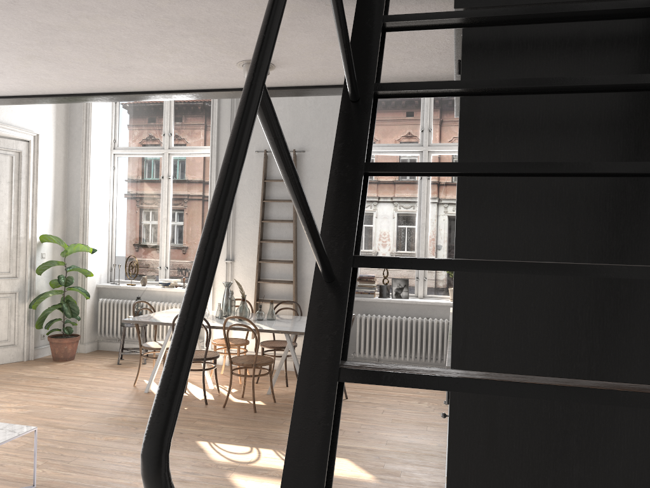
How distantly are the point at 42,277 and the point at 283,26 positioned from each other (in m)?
6.54

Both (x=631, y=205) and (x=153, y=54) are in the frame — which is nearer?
(x=631, y=205)

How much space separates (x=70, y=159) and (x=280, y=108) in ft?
10.2

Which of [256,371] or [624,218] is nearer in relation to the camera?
[624,218]

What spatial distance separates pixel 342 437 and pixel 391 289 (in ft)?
9.55

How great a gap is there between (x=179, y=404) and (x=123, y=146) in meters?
8.39

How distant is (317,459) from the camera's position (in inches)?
39.8

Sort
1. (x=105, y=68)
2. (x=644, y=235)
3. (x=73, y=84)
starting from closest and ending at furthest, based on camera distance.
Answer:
(x=644, y=235)
(x=105, y=68)
(x=73, y=84)

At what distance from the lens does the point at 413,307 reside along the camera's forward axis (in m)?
7.07

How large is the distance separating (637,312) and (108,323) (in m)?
7.48

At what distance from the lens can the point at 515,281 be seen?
1.59m

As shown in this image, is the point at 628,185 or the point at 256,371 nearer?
the point at 628,185

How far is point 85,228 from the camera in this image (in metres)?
7.82

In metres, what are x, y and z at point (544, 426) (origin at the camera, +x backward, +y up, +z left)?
(-1.58, -0.50, -0.61)

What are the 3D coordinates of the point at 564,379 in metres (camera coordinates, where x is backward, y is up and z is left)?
(-1.05, -0.24, -0.45)

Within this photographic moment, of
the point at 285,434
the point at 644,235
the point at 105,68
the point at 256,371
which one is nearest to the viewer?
the point at 644,235

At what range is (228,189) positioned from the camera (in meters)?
0.63

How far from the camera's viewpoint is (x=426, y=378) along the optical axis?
1.05 m

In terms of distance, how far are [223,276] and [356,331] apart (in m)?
1.87

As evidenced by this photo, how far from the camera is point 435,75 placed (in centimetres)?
271

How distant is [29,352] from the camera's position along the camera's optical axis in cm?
727

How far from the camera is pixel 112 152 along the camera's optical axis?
8.24 meters

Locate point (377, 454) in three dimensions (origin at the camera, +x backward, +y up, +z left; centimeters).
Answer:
(-441, -160, -41)
